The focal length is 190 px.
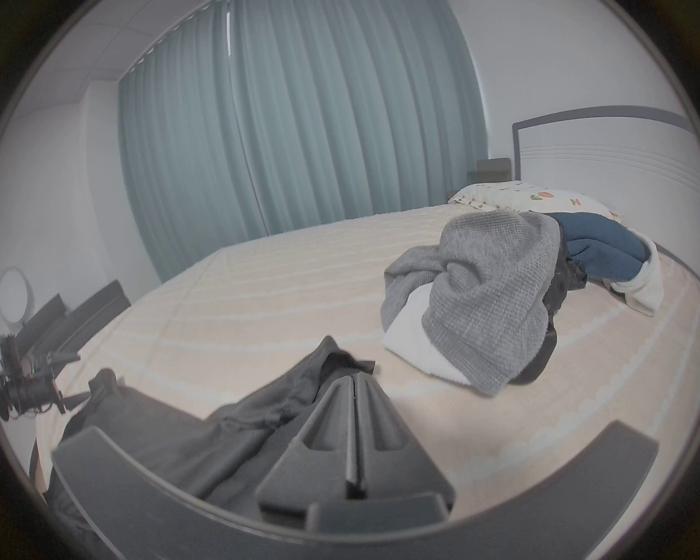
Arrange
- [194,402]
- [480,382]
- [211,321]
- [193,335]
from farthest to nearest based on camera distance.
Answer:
[211,321] > [193,335] > [194,402] > [480,382]

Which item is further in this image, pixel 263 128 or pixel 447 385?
pixel 263 128

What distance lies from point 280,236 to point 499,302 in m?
1.025

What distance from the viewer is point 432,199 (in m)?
1.192

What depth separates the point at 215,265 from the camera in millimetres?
748

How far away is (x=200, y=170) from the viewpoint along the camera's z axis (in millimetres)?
1151

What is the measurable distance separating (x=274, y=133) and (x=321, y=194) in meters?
0.547

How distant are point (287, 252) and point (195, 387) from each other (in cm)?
51.9

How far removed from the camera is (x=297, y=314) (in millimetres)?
285

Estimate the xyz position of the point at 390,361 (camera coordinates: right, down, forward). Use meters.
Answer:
(0.041, 0.082, 0.178)

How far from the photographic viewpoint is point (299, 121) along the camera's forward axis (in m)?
0.976

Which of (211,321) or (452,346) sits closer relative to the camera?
(452,346)

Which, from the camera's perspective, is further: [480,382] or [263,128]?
[263,128]

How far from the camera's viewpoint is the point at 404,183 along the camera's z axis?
1.133m

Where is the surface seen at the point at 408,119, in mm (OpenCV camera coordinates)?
(370, -1021, 939)

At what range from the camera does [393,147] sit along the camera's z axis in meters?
1.026

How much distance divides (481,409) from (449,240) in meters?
0.162

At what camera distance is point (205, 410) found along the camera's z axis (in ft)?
0.480

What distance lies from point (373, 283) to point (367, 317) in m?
0.089

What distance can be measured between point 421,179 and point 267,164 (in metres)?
1.052

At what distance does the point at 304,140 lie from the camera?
1.035m

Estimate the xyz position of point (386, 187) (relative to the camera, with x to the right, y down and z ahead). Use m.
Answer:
(0.240, -0.605, 1.141)

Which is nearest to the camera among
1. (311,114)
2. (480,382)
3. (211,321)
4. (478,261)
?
(480,382)
